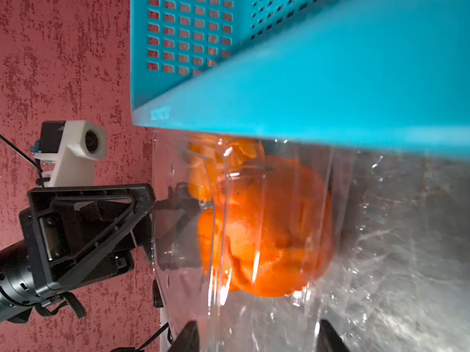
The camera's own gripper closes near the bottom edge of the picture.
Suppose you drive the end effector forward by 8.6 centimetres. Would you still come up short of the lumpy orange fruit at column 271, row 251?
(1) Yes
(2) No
(2)
